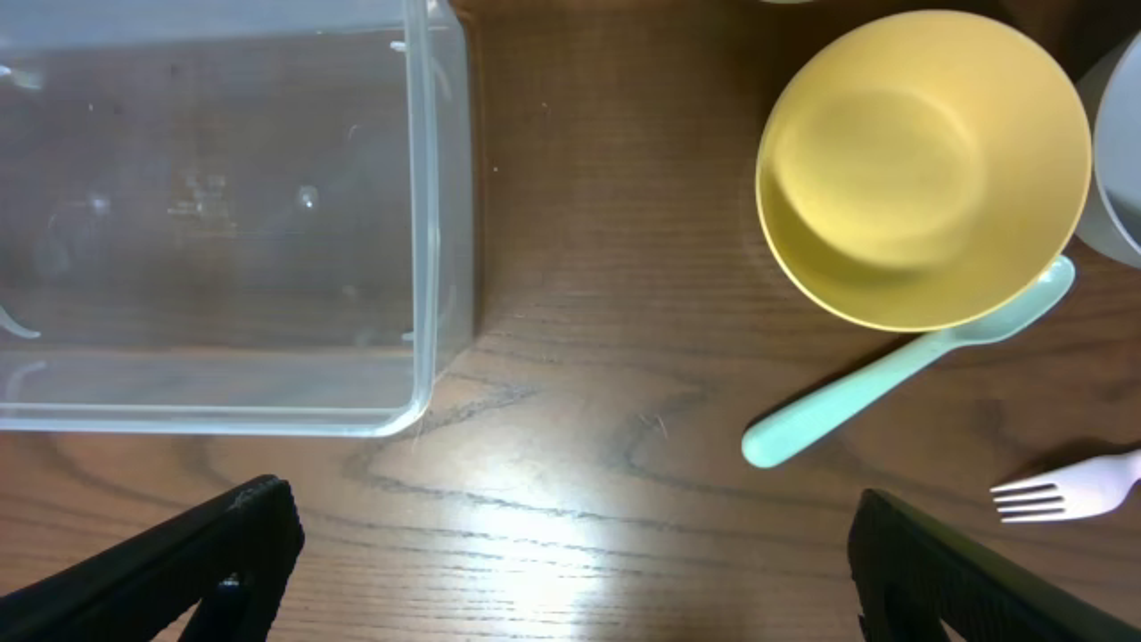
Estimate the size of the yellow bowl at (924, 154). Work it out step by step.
Physical span ≈ 11.8 cm
Opposite edges: (813, 60), (1033, 279)
Span in pixels = sqrt((1033 - 813)^2 + (279 - 60)^2) = 310 px
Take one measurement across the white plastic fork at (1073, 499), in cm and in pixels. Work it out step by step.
Physical span ≈ 2.4 cm
Opposite edges: (1065, 468), (1079, 518)
Span in pixels = sqrt((1079 - 1065)^2 + (518 - 468)^2) = 52 px
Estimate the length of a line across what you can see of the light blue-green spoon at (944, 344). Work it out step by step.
Physical span ≈ 16.4 cm
Opposite edges: (744, 456), (1073, 274)
Span in pixels = sqrt((1073 - 744)^2 + (456 - 274)^2) = 376 px
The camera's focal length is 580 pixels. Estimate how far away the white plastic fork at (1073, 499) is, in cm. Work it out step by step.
Distance = focal length * physical span / span in pixels = 580 * 2.4 / 52 = 26.8 cm
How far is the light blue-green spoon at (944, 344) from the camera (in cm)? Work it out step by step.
Distance = focal length * physical span / span in pixels = 580 * 16.4 / 376 = 25.3 cm
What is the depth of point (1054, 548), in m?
0.270
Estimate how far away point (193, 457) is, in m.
0.319
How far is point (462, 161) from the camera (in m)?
0.282
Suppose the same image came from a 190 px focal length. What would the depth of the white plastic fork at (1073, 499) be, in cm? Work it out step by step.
Distance = focal length * physical span / span in pixels = 190 * 2.4 / 52 = 8.8 cm
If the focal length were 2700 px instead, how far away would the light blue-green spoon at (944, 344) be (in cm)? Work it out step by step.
Distance = focal length * physical span / span in pixels = 2700 * 16.4 / 376 = 117.8 cm
